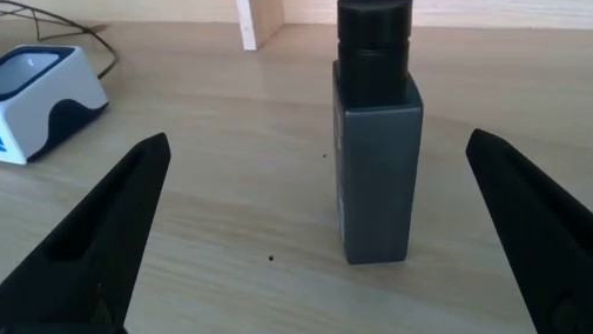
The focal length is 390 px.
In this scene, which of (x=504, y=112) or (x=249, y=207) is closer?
(x=249, y=207)

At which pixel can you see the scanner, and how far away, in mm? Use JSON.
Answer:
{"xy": [20, 101], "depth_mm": 319}

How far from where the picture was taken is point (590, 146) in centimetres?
28.7

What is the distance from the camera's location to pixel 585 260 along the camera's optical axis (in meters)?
0.075

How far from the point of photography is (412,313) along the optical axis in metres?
0.198

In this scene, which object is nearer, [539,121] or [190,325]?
[190,325]

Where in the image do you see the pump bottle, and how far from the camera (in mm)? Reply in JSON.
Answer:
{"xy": [376, 172], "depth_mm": 177}

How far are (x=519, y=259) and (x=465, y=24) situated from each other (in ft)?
1.475

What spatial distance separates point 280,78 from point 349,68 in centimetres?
25.6

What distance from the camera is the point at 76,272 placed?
7.1cm

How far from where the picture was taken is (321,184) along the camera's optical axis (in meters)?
0.280

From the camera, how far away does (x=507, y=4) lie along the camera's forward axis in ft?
1.444

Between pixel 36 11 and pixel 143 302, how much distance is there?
26.88 inches

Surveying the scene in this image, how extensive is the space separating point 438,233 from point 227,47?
1.239 ft

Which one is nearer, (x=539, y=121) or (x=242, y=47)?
(x=539, y=121)

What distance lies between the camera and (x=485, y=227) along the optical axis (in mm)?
235

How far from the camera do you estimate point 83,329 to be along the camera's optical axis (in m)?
0.062

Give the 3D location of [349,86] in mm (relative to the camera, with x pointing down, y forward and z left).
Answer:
(-36, 169, -24)

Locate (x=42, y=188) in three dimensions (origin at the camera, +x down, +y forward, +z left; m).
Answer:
(0.018, 0.311, 0.209)
